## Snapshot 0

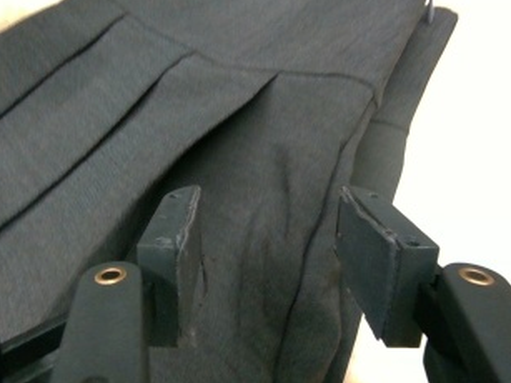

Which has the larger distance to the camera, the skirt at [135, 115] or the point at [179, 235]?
skirt at [135, 115]
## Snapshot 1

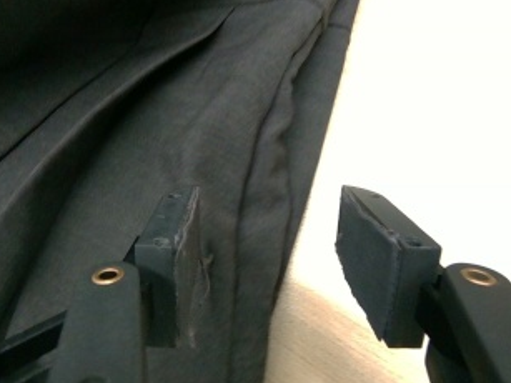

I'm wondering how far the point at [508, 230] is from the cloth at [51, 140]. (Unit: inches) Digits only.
7.4
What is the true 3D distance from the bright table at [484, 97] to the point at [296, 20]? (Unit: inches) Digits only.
3.7
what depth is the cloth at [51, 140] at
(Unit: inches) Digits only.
6.0
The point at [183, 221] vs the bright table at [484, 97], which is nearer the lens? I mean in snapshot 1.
point at [183, 221]
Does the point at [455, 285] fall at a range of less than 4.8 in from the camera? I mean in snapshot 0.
yep
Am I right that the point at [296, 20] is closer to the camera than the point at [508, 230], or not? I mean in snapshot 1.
nope
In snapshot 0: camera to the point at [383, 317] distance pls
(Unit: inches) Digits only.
2.9
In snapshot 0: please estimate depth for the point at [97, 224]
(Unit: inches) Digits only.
5.2
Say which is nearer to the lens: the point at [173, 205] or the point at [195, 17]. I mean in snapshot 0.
point at [173, 205]
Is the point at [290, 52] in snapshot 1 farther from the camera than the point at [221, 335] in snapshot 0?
yep
